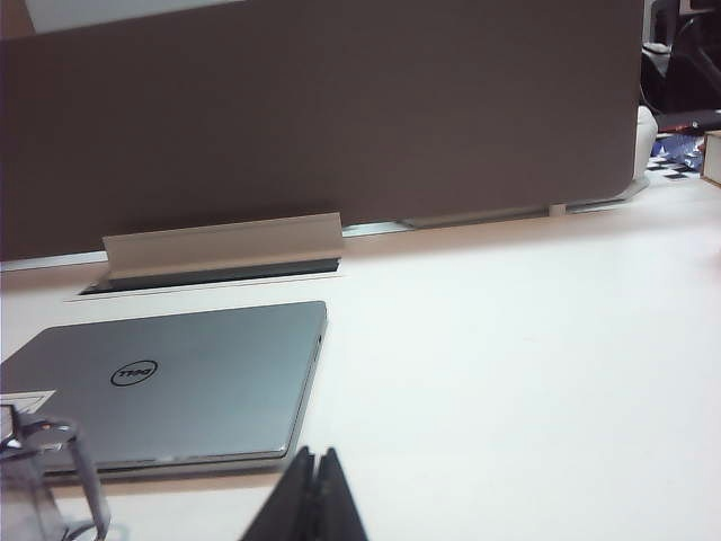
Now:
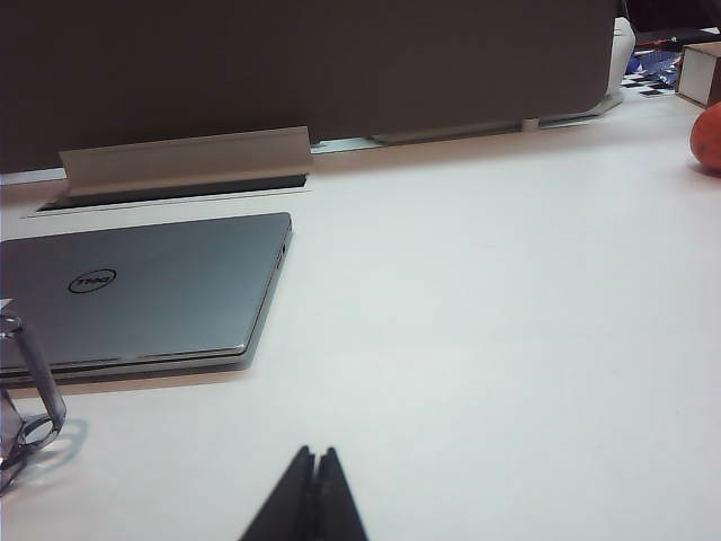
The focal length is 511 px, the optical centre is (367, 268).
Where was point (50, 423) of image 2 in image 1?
[94, 530]
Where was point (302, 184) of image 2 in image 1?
[335, 268]
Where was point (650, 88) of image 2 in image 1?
[674, 171]
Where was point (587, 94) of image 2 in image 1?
[614, 178]
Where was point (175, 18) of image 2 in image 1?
[219, 117]
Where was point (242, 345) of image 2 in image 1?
[283, 447]
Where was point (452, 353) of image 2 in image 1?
[496, 459]
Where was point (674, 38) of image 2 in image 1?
[695, 124]
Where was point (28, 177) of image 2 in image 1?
[71, 259]
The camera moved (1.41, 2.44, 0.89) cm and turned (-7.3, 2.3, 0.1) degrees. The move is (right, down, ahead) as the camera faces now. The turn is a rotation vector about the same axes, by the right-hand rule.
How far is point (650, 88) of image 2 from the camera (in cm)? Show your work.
Match in image 1: (674, 171)
Lens distortion: small
Without the rotation = (674, 171) rotated by (7.3, -2.3, -0.1) degrees = (656, 104)
Disparity in y = 104 - 88 = 16 px
Pixels from centre = 104 - 268 = -164 px
Depth = (focal length * move down - pixels from centre * move ahead) / disparity = (511 * 2.44 - (-164) * 0.89) / 16 = (1246.84 - (-145.96)) / 16 = 1392.8 / 16 = 87.0 cm
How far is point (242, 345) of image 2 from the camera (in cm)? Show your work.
Match in image 1: (283, 447)
Lens distortion: small
Without the rotation = (283, 447) rotated by (7.3, -2.3, -0.1) degrees = (265, 378)
Disparity in y = 378 - 345 = 33 px
Pixels from centre = 378 - 268 = 110 px
Depth = (focal length * move down - pixels from centre * move ahead) / disparity = (511 * 2.44 - 110 * 0.89) / 33 = (1246.84 - 97.9) / 33 = 1148.94 / 33 = 34.8 cm
